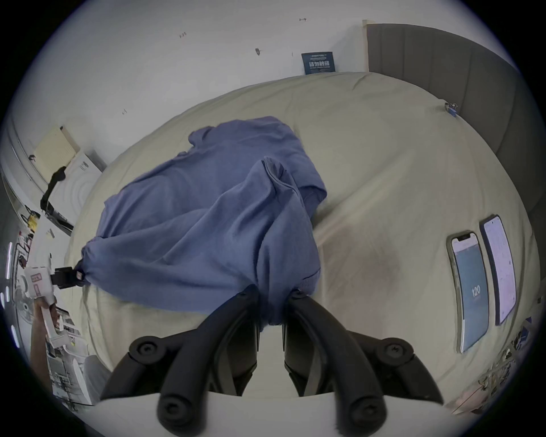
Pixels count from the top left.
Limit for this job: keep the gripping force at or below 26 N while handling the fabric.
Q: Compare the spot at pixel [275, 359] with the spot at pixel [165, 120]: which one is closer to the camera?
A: spot at pixel [275, 359]
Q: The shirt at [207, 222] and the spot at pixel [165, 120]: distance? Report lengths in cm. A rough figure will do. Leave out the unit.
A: 112
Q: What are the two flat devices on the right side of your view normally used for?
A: They look like smartphones, which are normally used for calling, messaging and running apps.
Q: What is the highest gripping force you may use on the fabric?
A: 26 N
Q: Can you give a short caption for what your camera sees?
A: Robot grippers handling a blue garment
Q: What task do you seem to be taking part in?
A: A blue garment on a light-coloured surface is being handled, apparently to fold or straighten it.
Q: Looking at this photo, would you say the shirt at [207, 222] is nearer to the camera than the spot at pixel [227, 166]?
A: yes
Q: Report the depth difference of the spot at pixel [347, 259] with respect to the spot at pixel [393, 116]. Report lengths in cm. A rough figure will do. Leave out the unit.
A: -8
